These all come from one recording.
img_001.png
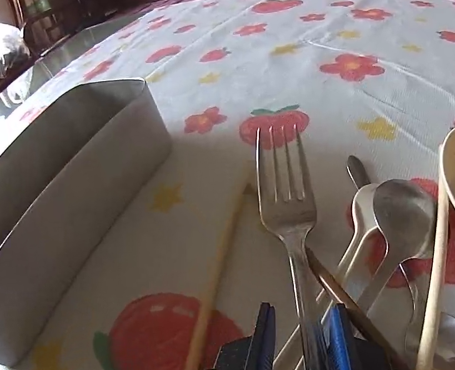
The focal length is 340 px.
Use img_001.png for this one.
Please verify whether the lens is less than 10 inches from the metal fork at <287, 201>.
Yes

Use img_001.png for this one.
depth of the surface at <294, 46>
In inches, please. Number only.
13.4

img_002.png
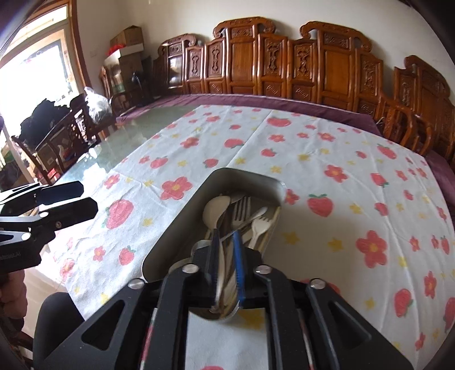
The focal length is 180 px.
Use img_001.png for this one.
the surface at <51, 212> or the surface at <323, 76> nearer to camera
surface at <51, 212>

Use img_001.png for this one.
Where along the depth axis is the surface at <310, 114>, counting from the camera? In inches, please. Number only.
9.4

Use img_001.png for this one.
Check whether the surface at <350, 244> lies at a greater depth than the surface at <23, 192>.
No

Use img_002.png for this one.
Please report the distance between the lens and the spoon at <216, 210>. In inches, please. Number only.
9.9

